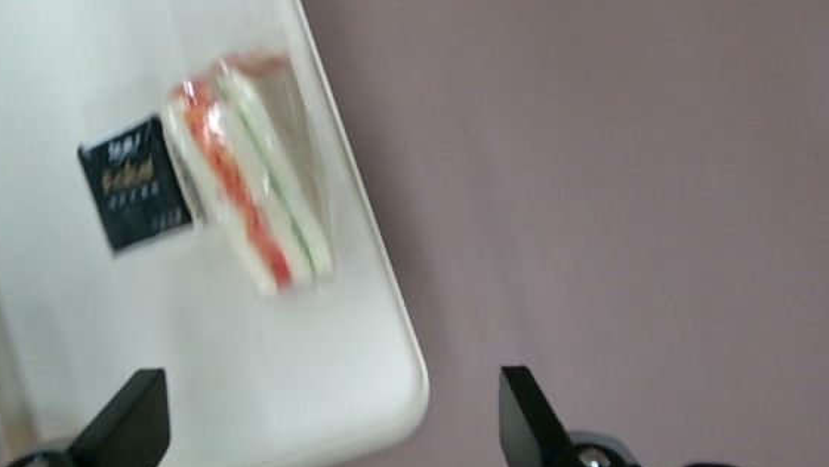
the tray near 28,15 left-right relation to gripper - Left
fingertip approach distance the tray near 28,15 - 0.24 m
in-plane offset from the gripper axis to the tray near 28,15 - Left by 0.22 m / up by 0.13 m
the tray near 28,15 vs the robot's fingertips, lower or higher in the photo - Higher
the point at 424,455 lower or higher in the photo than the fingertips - Lower
